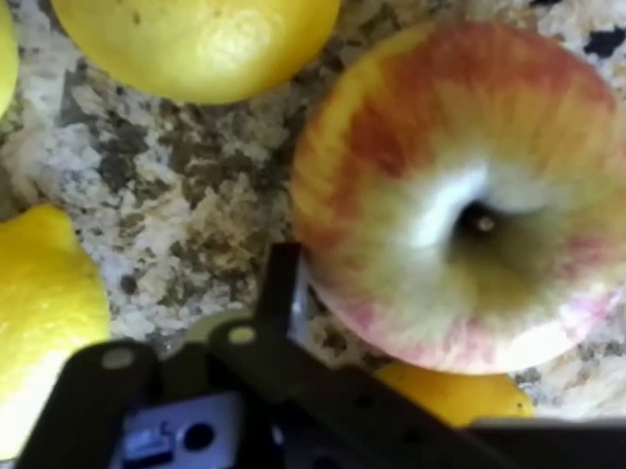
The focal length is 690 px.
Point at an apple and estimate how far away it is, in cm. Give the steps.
Position in the image: (473, 172)
Opposite edges: (383, 350), (556, 42)
Size in pixels = √((556 - 383)² + (350 - 42)²) = 353 px
Actual size ≈ 7.4 cm
Depth = focal length × actual size / size in pixels = 690 × 7.4 / 353 = 14.5 cm
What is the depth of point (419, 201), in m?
0.136
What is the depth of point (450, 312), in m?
0.143
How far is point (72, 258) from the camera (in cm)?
18.5
